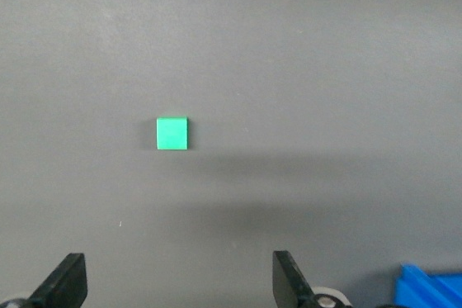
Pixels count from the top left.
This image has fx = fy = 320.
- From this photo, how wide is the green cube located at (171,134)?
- 3.6 centimeters
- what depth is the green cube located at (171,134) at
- 37.9 centimeters
